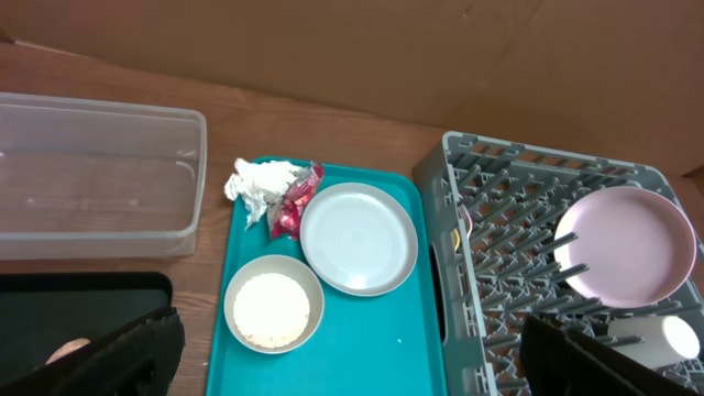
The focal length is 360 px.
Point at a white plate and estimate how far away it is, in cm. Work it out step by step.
Position in the image: (358, 230)
Opposite edges: (300, 239), (416, 239)
Apparent size = 416 - 300 = 116 px
Actual size ≈ 18.6 cm
Depth = focal length × actual size / apparent size = 360 × 18.6 / 116 = 57.7 cm
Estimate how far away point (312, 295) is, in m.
0.476
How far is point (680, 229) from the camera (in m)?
0.487
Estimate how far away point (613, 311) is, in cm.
60.8
